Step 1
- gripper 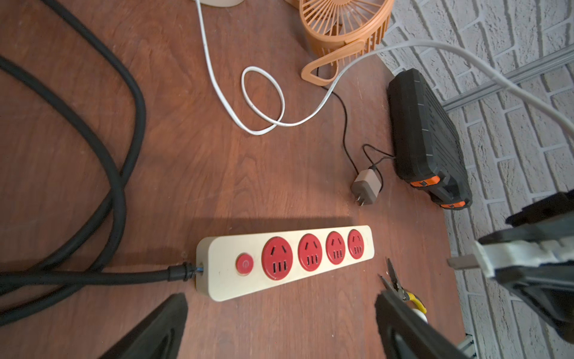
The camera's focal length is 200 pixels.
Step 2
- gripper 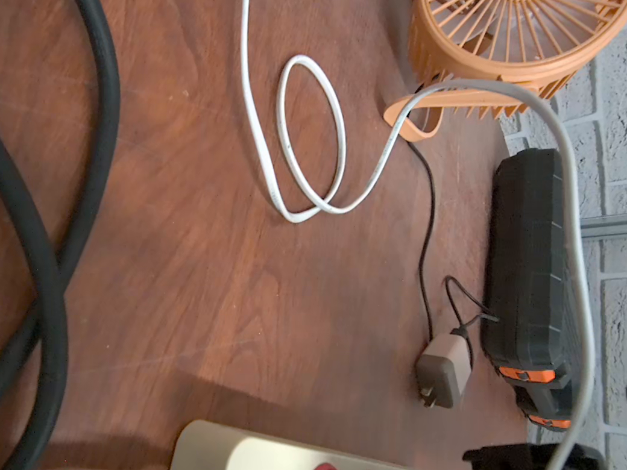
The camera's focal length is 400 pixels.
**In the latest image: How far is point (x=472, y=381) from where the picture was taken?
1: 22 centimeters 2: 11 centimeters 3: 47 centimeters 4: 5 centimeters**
3

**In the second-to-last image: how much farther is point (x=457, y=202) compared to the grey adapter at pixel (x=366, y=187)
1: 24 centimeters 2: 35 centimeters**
1

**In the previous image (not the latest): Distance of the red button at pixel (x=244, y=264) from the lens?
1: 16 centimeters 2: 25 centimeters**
1

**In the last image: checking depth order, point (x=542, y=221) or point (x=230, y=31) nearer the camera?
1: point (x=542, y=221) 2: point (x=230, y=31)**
2

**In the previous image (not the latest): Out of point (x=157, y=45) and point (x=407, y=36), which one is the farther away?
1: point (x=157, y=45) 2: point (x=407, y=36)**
2

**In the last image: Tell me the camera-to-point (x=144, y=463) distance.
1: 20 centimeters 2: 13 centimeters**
2

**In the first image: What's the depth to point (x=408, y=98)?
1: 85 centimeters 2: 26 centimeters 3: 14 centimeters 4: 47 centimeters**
4

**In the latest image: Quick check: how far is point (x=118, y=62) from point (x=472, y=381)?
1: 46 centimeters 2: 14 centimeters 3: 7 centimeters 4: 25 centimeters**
1

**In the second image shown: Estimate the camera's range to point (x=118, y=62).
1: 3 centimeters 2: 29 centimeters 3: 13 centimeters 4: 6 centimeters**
3

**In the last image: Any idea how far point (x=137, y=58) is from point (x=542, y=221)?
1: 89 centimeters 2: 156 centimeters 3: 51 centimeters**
3

